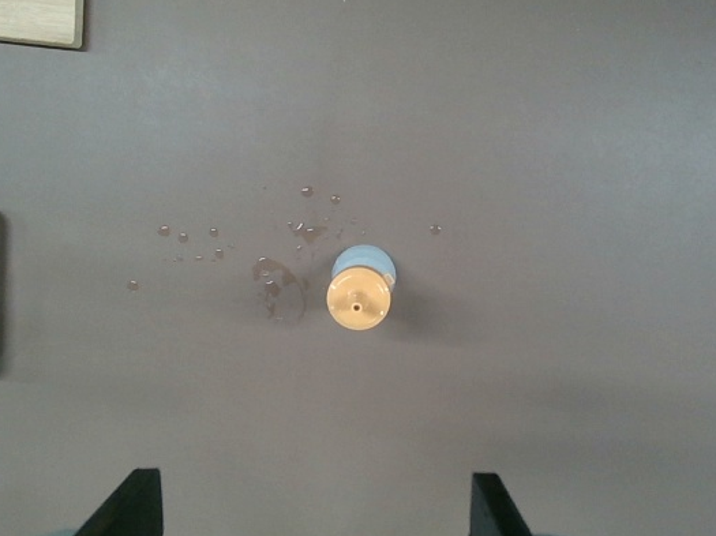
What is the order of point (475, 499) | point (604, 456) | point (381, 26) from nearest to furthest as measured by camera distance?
1. point (475, 499)
2. point (381, 26)
3. point (604, 456)

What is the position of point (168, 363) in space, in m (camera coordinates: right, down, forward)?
(-0.223, 0.113, 0.614)

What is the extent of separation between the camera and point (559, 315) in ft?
1.939

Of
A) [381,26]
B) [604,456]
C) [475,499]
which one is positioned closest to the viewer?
[475,499]

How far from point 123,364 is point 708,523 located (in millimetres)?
720

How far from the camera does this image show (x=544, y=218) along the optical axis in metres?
0.580

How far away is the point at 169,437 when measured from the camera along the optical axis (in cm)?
62.4

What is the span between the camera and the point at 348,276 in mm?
435

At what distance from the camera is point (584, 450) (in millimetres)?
607

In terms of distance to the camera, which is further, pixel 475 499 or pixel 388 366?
pixel 388 366

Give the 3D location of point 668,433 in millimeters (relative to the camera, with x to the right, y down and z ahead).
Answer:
(361, 192, 601)

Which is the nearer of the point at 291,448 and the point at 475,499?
the point at 475,499

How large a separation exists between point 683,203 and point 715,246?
0.059m

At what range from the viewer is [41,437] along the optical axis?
630 mm

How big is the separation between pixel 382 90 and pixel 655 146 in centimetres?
29.8

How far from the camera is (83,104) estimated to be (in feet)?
1.916

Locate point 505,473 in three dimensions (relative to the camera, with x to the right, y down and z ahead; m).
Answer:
(0.174, 0.244, 0.614)

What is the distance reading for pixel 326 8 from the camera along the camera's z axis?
56.4 cm

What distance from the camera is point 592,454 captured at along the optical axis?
60.7 cm

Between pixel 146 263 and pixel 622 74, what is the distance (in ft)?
1.831

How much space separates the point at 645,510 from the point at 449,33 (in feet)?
1.940

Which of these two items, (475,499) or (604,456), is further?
(604,456)

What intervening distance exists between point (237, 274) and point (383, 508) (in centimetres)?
33.0
